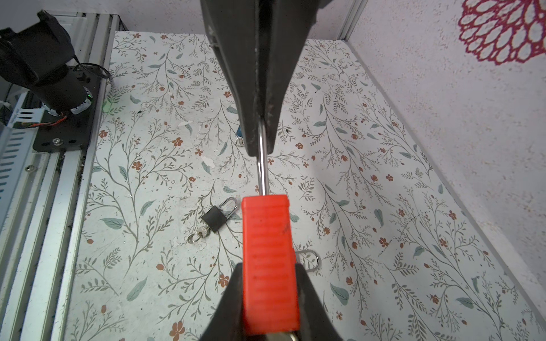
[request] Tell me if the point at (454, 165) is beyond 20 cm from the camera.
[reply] yes
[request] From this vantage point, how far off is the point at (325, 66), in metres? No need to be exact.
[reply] Around 0.59 m.
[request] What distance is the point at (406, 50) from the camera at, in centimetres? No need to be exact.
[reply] It's about 54 cm away.
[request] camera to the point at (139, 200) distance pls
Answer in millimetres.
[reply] The point at (139, 200) sits about 309 mm away.
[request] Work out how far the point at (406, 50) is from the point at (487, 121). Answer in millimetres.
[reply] approx 267 mm
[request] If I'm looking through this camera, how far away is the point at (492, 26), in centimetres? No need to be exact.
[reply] The point at (492, 26) sits about 38 cm away.
